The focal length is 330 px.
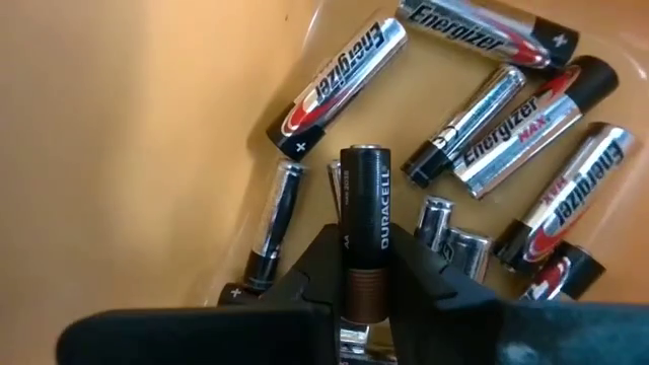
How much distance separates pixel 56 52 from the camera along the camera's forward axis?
0.108m

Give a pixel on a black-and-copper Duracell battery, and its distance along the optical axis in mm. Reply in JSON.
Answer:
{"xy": [366, 212], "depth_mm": 83}

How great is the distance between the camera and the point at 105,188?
0.113 m

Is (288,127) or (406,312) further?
(288,127)

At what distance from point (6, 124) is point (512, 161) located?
16.7cm

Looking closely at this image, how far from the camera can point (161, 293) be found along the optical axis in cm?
11.7

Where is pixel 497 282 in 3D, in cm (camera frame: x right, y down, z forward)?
(5.6, 3.3, 10.8)

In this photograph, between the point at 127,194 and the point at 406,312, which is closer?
the point at 406,312

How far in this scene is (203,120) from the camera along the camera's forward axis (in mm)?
108

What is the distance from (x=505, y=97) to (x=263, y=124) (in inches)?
2.96

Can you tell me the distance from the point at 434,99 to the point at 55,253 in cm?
14.2

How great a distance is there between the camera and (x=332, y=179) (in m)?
0.105

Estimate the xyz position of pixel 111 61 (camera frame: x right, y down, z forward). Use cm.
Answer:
(-7.2, -4.0, 10.7)

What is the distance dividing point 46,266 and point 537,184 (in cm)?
17.3

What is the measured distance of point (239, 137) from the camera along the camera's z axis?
108mm

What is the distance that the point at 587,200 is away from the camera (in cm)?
9.9

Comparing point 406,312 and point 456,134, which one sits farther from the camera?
point 456,134

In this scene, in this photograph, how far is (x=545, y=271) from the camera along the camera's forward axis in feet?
0.332
